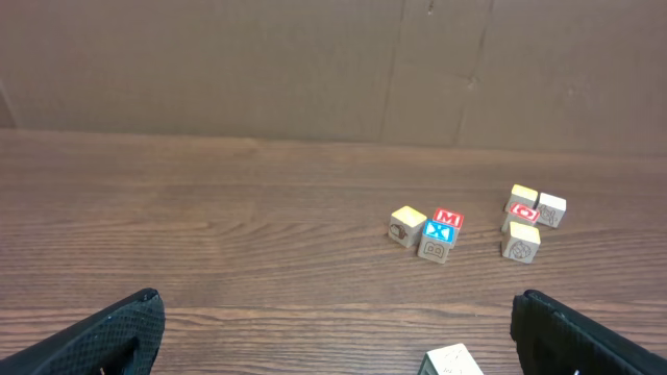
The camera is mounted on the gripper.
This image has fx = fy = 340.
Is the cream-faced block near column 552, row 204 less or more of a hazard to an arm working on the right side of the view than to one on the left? more
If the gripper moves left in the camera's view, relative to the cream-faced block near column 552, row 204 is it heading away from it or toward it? away from it
